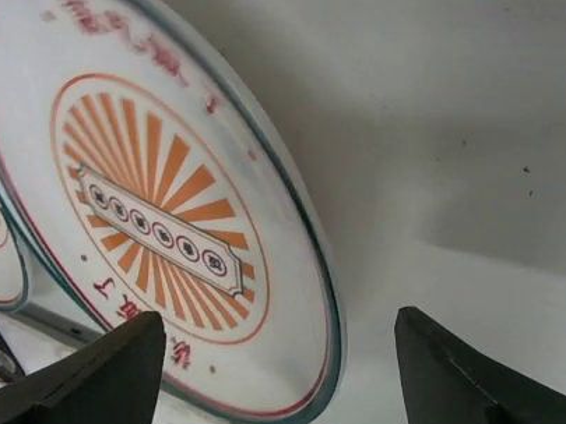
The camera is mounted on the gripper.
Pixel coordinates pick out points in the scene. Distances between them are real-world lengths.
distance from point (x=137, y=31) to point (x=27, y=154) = 10.8 centimeters
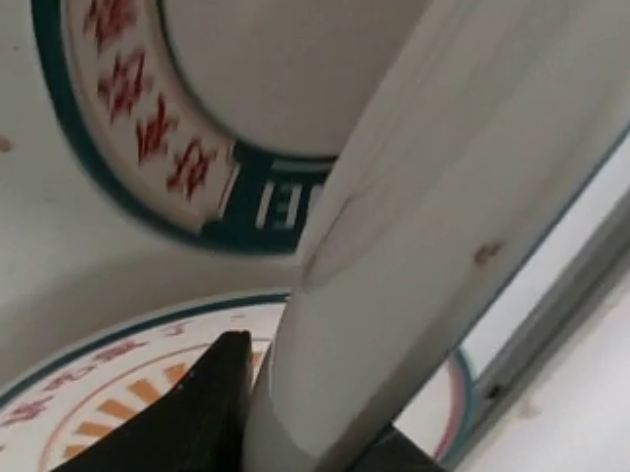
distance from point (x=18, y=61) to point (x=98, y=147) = 2.9 centimeters
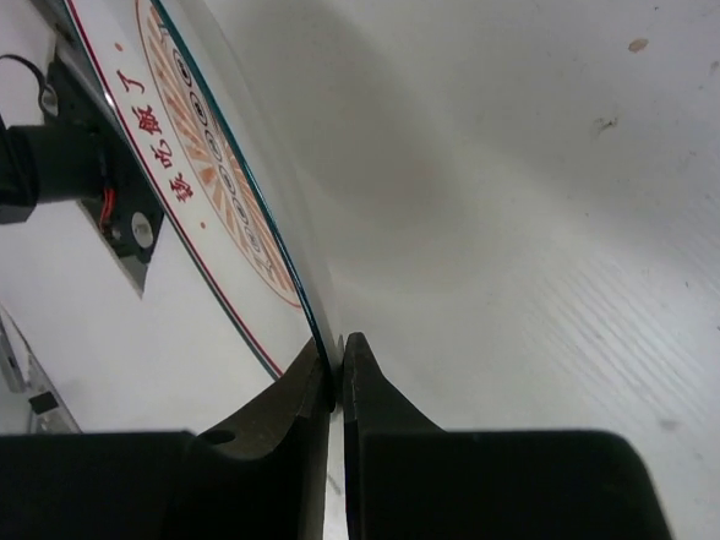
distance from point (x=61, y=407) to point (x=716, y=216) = 78.6 centimeters
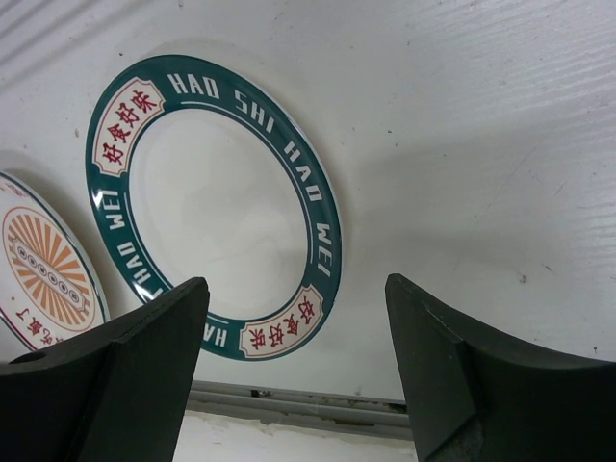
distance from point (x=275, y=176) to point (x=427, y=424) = 13.8 centimeters
